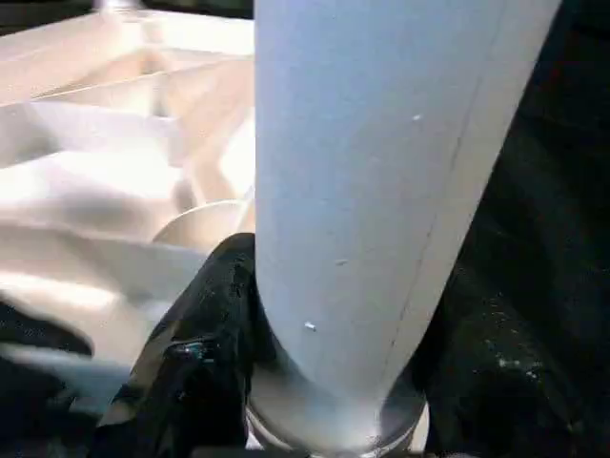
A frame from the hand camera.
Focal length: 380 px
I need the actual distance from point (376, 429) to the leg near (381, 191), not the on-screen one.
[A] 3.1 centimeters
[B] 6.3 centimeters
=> B
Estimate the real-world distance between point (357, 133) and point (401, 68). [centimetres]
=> 0.9 centimeters.
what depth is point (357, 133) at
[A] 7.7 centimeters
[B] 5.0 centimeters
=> B
